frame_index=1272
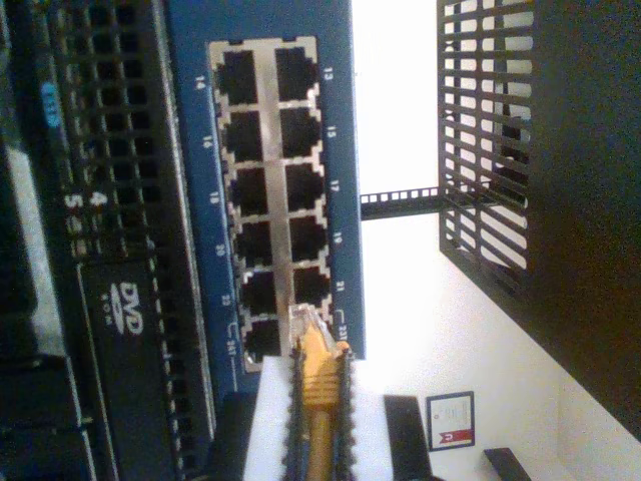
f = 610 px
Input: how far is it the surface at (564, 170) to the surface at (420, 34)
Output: 1.78 metres
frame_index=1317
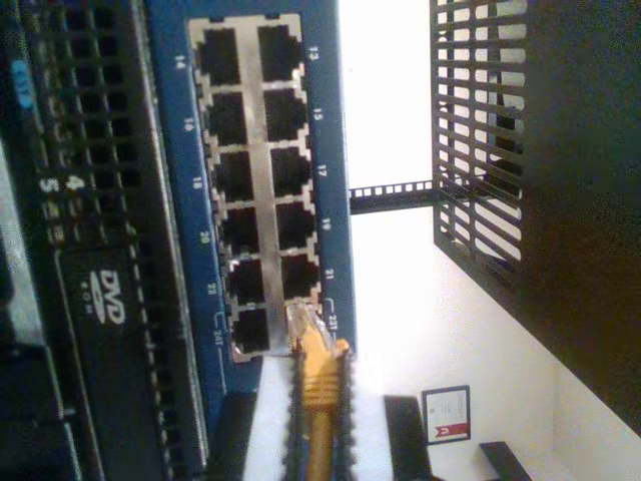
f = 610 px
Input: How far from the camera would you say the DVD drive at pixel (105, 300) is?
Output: 0.14 metres
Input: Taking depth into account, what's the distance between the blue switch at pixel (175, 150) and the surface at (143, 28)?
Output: 0.03 metres
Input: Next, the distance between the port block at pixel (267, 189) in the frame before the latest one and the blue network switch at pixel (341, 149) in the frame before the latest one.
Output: 0.02 metres
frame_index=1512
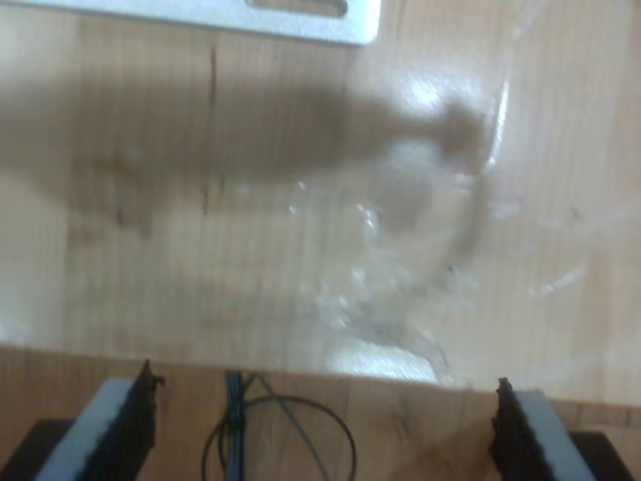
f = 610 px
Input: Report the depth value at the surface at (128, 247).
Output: 0.20 metres
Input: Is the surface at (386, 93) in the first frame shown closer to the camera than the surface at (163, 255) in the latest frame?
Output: No
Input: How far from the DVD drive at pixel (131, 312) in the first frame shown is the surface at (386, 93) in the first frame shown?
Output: 1.98 metres
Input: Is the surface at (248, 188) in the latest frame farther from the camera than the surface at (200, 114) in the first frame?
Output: Yes
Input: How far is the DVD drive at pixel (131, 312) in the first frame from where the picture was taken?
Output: 0.15 metres
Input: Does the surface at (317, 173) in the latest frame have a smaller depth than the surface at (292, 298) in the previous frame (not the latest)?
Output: No
